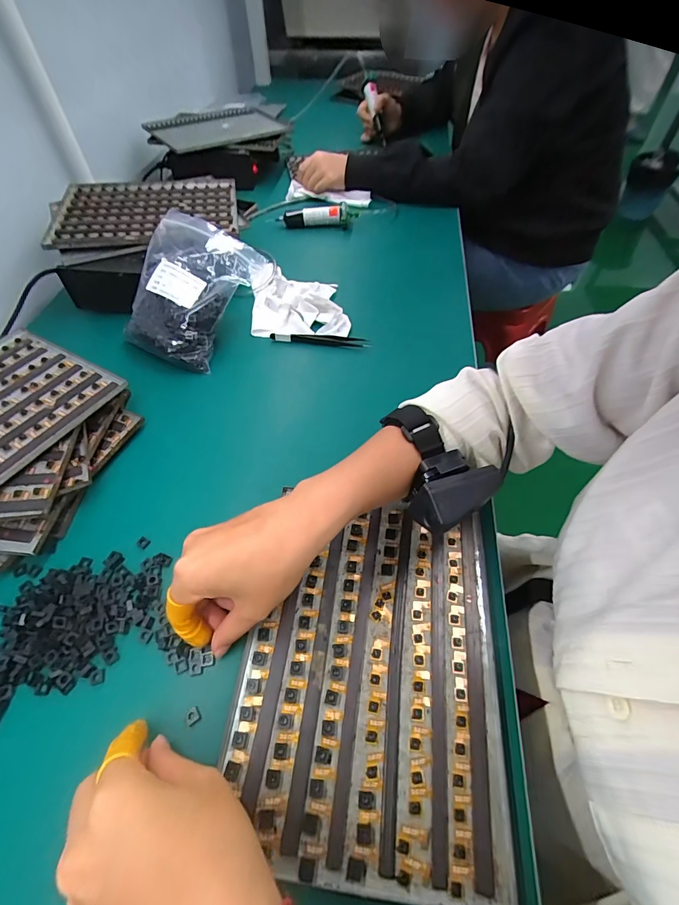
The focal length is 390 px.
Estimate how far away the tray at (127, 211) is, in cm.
57.2
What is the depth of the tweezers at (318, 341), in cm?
49.5
